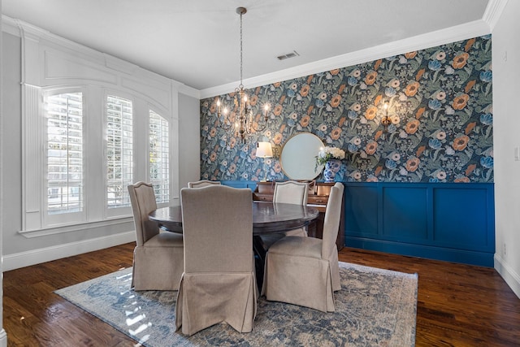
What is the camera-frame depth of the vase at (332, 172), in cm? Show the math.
Edges: (334, 159), (328, 182)
Real size across the view ≈ 35.2 cm
Size in the image = sqrt((334 - 328)^2 + (182 - 159)^2) = 24 px
Focal length ≈ 270 px
Depth = focal length * real size / size in the image = 270 * 35.2 / 24 = 396.0 cm
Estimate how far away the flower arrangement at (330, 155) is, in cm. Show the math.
Edges: (316, 160), (345, 152)
Real size across the view ≈ 41.8 cm
Size in the image = sqrt((345 - 316)^2 + (160 - 152)^2) = 30 px
Depth = focal length * real size / size in the image = 270 * 41.8 / 30 = 376.2 cm
